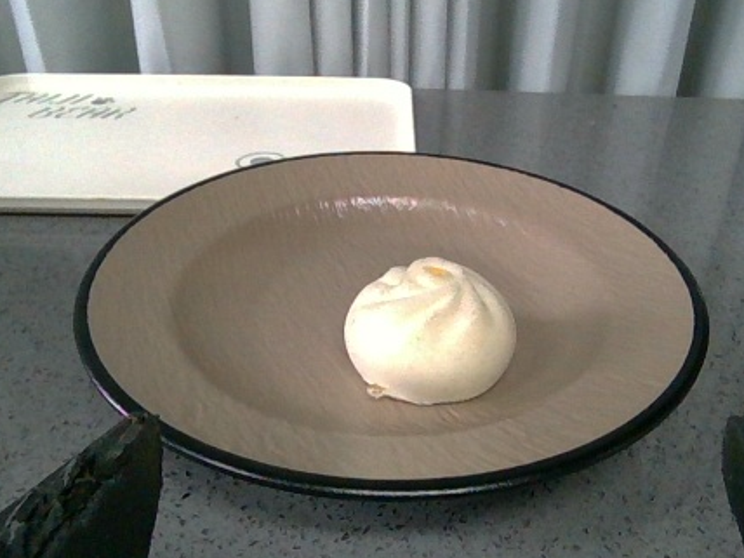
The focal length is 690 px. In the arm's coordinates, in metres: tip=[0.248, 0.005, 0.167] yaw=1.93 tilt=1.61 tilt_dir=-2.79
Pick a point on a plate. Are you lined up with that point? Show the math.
Plate: pixel (214, 305)
Going straight down, the gripper lands: below the picture
Offset right in the picture ≈ -0.072 m
Offset up in the picture ≈ 0.164 m
Picture right, in the arm's axes = (cos(yaw), sin(yaw)) = (cos(1.93), sin(1.93)) = (-0.352, 0.936)
Picture up, in the arm's axes = (-sin(yaw), cos(yaw)) = (-0.936, -0.352)
Move = offset right × picture right + offset up × picture up = -0.072 × (-0.352, 0.936) + 0.164 × (-0.936, -0.352) = (-0.128, -0.125) m
Target = tip + move = (0.248, 0.005) + (-0.128, -0.125) = (0.120, -0.120) m
Length of the move = √((-0.128)² + (-0.125)²) = 0.179 m
Lined up (within 0.02 m)? 0.179 ≥ 0.02, so no
